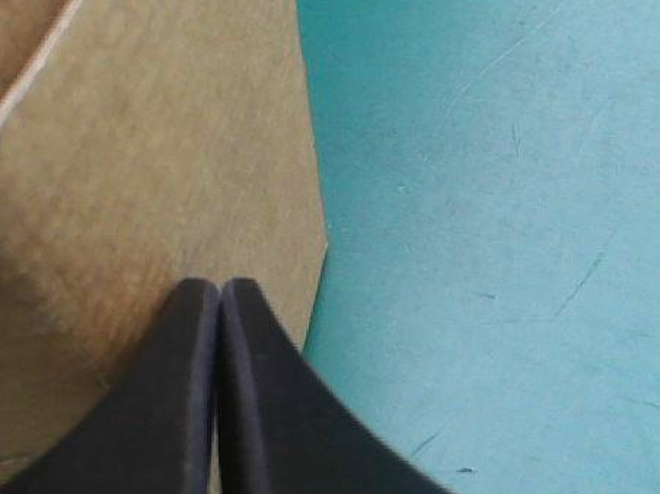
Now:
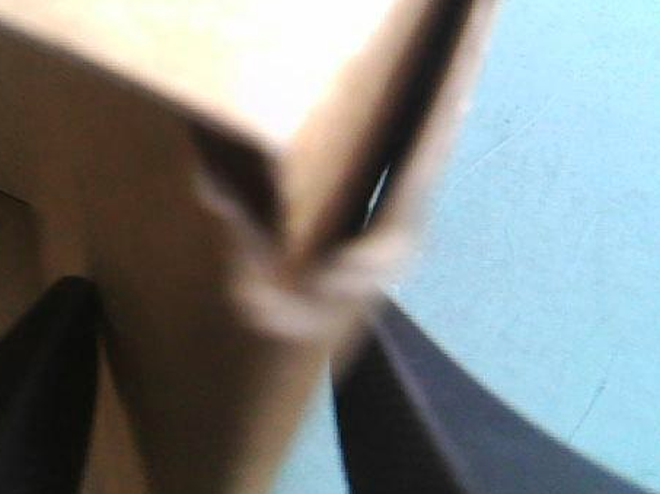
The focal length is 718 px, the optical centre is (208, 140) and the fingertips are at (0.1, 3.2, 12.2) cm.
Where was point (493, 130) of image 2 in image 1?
[505, 33]
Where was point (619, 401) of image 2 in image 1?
[617, 271]
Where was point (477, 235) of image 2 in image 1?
[483, 134]
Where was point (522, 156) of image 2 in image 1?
[535, 54]
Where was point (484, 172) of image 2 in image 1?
[494, 75]
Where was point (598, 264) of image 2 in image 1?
[605, 147]
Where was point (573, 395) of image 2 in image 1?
[570, 269]
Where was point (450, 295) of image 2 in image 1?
[453, 190]
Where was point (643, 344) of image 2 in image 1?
[645, 218]
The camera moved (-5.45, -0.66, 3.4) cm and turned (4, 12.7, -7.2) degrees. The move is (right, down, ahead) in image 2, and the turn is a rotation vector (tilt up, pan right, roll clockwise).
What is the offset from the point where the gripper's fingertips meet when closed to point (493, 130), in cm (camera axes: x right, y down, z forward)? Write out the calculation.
In image 1: (505, 33)
Lens distortion: small
Without the rotation = (505, 33) rotated by (-4, -12.7, 7.2) degrees = (338, 115)
Parallax in x = 338 - 493 = -155 px
Pixels from centre = 338 - 208 = 130 px
Depth = (focal length · move right - pixels from centre · move ahead) / parallax = (718 · (-5.45) - 130 · 3.4) / (-155) = (-3913.1 - 442) / (-155) = -4355.1 / (-155) = 28.1 cm
Right of the camera ≈ 11.0 cm
Down from the camera ≈ -0.4 cm
From the fingertips = (right, down, depth) - fingertips = (11.0, -0.4, 28.1) - (0.1, 3.2, 12.2) = (10.9, -3.6, 15.9) cm
Between the fingers? no
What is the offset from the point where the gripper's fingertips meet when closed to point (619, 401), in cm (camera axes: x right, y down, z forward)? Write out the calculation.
In image 1: (617, 271)
Lens distortion: small
Without the rotation = (617, 271) rotated by (-4, -12.7, 7.2) degrees = (412, 347)
Parallax in x = 412 - 619 = -207 px
Pixels from centre = 412 - 208 = 204 px
Depth = (focal length · move right - pixels from centre · move ahead) / parallax = (718 · (-5.45) - 204 · 3.4) / (-207) = (-3913.1 - 693.6) / (-207) = -4606.7 / (-207) = 22.3 cm
Right of the camera = (x - centre x) · depth / focal length = (619 - 208) · 22.3 / 718 = 12.8 cm
Down from the camera = (y - centre y) · depth / focal length = (401 - 140) · 22.3 / 718 = 8.1 cm
From the fingertips = (right, down, depth) - fingertips = (12.8, 8.1, 22.3) - (0.1, 3.2, 12.2) = (12.7, 4.9, 10.1) cm
Between the fingers? no
